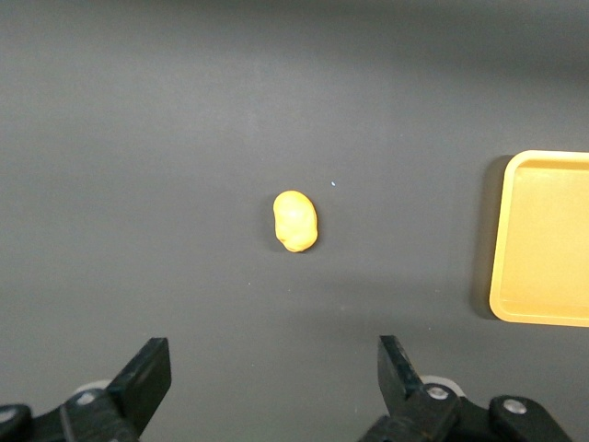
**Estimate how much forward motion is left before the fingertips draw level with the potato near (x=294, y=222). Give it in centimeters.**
roughly 37.5 cm

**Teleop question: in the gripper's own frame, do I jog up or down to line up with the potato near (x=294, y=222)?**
up

